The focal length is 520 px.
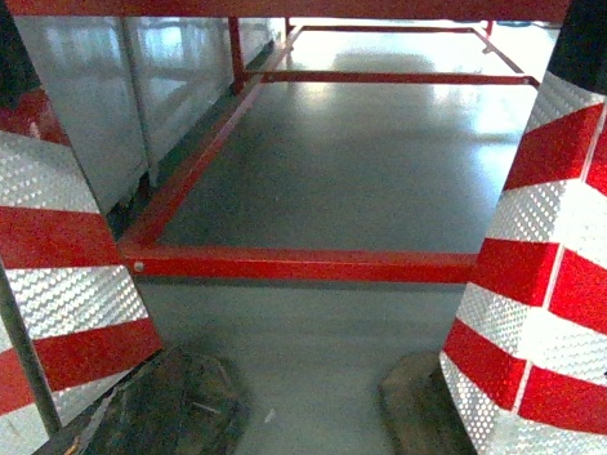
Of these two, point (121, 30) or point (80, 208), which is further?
point (121, 30)

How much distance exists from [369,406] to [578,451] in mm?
306

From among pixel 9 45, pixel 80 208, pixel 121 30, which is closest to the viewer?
pixel 9 45

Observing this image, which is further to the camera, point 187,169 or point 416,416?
point 187,169

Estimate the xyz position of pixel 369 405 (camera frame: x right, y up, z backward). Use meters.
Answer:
(0.099, -0.269, -0.770)

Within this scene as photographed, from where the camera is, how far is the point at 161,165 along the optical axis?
152.0 centimetres

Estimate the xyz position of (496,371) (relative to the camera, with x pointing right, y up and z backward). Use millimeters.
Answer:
(208, -156, -539)

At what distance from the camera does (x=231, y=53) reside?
2.073 m

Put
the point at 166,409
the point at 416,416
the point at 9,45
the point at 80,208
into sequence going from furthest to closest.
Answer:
the point at 416,416 > the point at 80,208 > the point at 9,45 > the point at 166,409

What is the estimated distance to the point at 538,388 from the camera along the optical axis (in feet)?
1.652

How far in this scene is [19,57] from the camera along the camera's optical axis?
1.572 ft

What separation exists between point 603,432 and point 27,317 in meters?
0.591

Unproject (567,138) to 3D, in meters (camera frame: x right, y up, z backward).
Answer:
(0.230, 0.078, -0.439)

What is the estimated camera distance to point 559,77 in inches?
18.04

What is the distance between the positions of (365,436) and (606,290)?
40.1 cm

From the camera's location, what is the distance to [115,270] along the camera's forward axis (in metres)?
0.579

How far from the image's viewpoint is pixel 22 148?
0.477 m

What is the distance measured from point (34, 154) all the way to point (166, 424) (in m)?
0.463

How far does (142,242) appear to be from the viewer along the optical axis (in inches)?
37.82

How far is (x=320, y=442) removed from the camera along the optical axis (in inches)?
28.23

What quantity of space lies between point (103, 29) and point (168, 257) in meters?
0.538

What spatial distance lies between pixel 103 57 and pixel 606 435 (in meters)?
1.104
